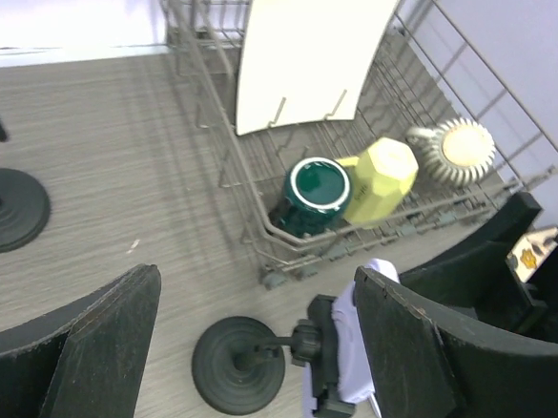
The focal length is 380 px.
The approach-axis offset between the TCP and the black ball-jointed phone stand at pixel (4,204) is 22.5 centimeters.
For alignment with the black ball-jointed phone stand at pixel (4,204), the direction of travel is left.
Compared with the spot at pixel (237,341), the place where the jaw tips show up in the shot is higher.
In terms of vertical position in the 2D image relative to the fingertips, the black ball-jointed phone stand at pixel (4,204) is further up.
